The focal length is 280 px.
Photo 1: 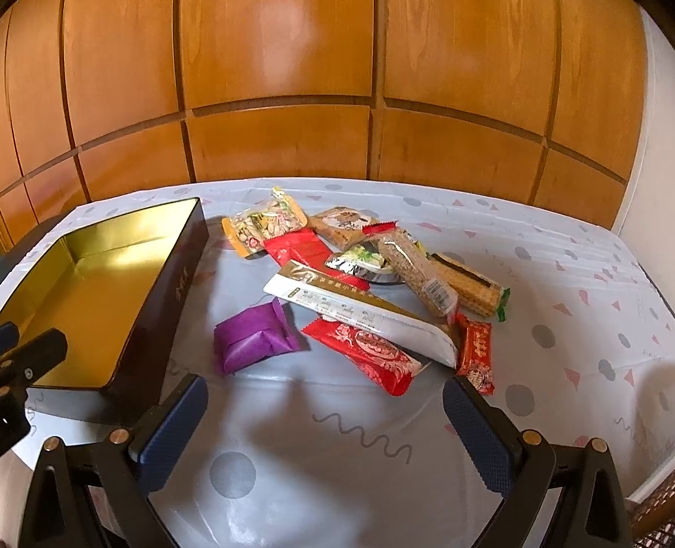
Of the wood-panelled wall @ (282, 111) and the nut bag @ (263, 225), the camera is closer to the nut bag.
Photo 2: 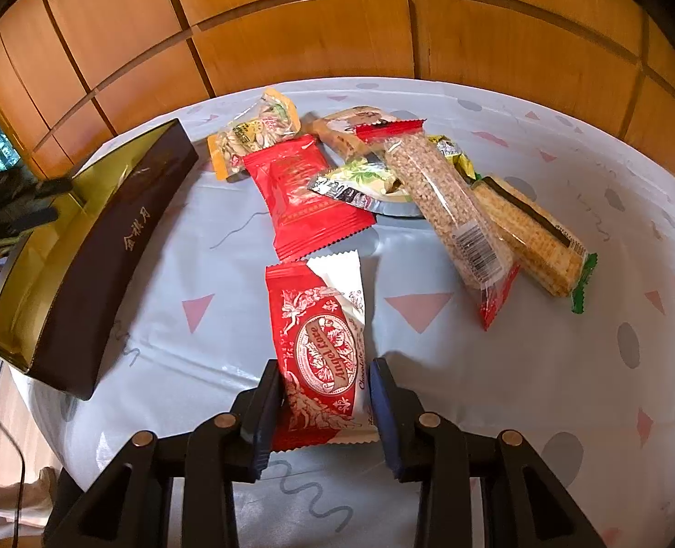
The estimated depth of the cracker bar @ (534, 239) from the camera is 13 centimeters.
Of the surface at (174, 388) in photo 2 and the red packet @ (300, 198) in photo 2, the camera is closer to the surface at (174, 388) in photo 2.
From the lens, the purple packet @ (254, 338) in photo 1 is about 18 centimeters away.
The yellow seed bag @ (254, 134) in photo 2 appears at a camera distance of 22 centimeters.
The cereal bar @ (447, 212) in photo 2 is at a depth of 13 centimeters.
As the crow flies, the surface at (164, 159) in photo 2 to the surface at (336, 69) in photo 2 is 31 centimeters.
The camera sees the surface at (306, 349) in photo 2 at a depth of 11 centimeters.
